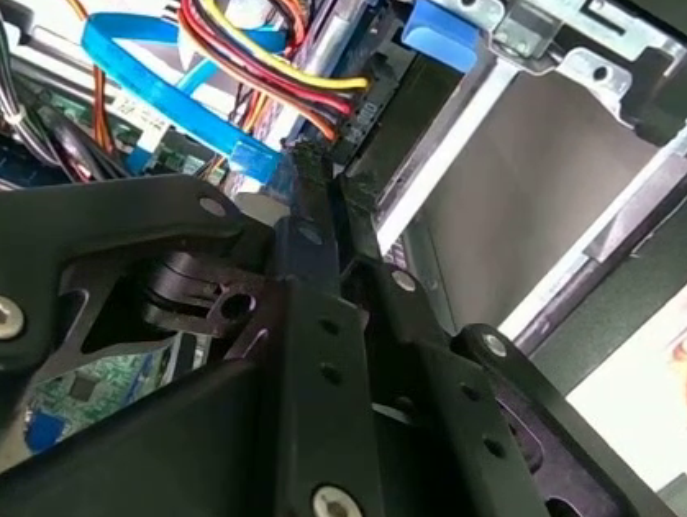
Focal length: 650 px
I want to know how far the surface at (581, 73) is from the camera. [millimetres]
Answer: 153 millimetres.
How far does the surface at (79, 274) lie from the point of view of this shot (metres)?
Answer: It's 0.085 metres away.
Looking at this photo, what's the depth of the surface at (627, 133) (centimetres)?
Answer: About 19.7 centimetres from the camera.
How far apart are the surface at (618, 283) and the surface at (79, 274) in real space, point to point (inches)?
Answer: It comes to 5.2 inches.
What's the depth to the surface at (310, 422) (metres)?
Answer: Estimated at 0.074 metres.
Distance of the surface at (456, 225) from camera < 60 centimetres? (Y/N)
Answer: Y
